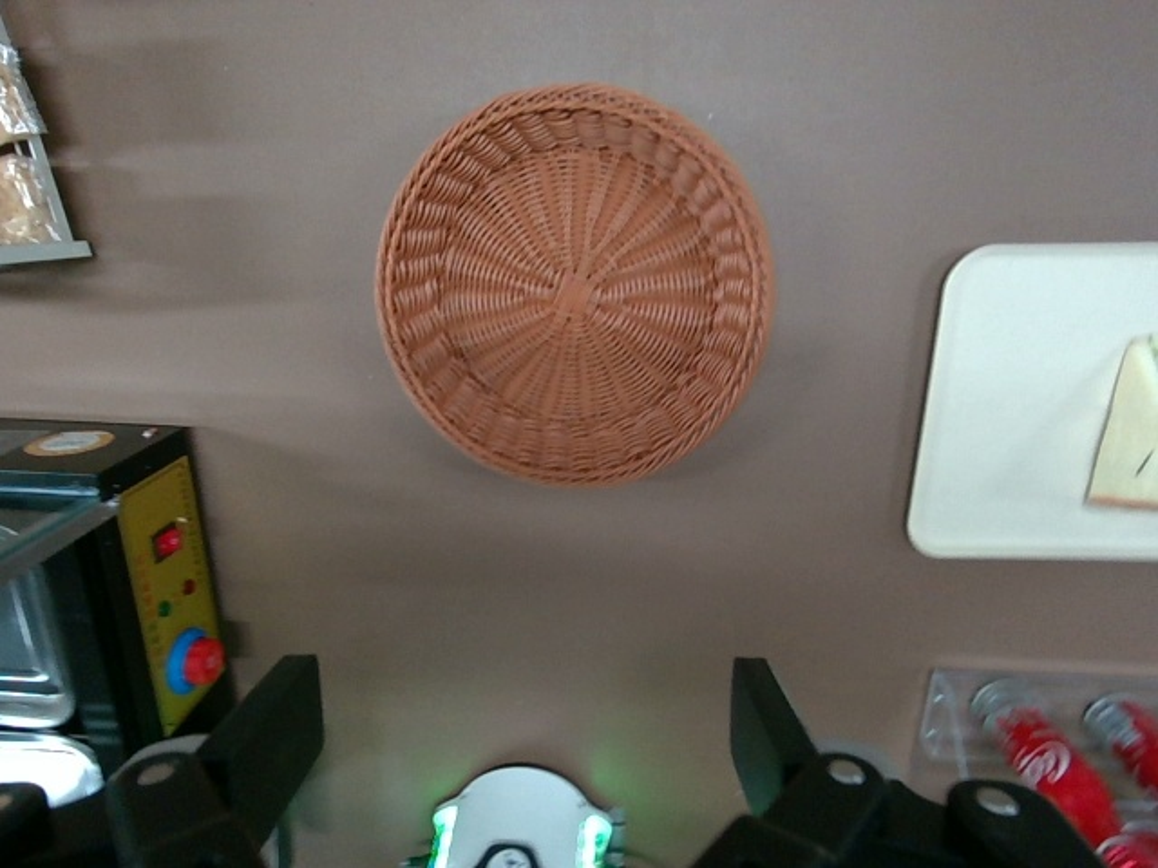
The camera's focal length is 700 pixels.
10 centimetres wide hole, the round reddish-brown basket pass or not
A. No
B. Yes
A
Find the distance between the round reddish-brown basket and the camera.
A. 35.2 centimetres
B. 54.7 centimetres
B
